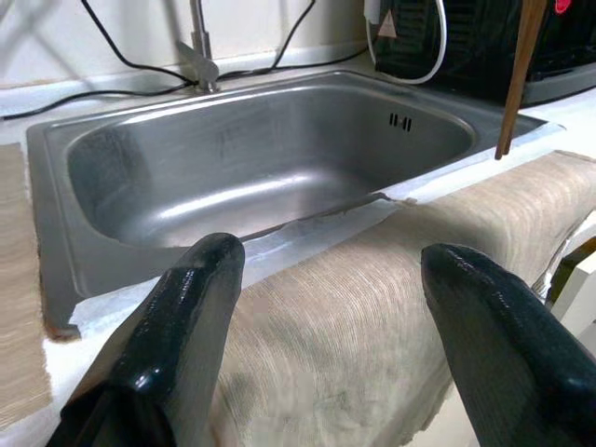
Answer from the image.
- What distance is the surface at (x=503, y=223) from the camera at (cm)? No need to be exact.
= 28
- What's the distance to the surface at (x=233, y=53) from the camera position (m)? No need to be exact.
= 0.68
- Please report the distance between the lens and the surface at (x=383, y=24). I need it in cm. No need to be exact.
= 66
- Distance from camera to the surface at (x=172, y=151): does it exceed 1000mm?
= No.
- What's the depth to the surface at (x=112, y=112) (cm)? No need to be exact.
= 53
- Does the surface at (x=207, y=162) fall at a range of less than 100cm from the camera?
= Yes.
